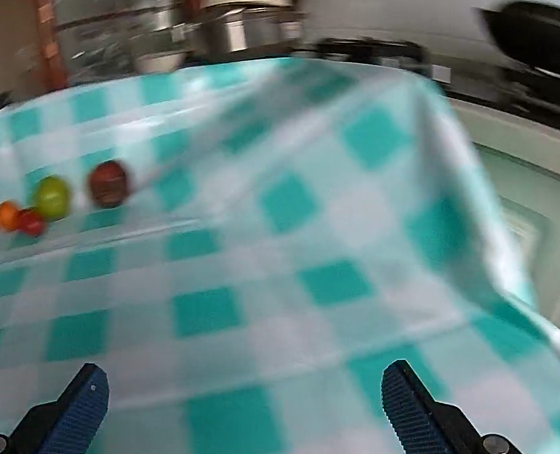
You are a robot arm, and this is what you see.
Tell me the distance from the camera to pixel <90, 104>. Give it in cm.
52.2 cm
Estimate how far from the lens pixel <344, 195> is. Give it in cm.
36.3 cm
I need to know which is nearer the camera, pixel <16, 178> or pixel <316, 95>.
pixel <316, 95>
What is the depth value of pixel <336, 13> in cm?
111.4 cm
Taking 11 cm as the threshold, is pixel <340, 373> beyond it from the camera?
yes
What's the distance from my viewpoint to pixel <548, 362> in cm?
22.6 cm
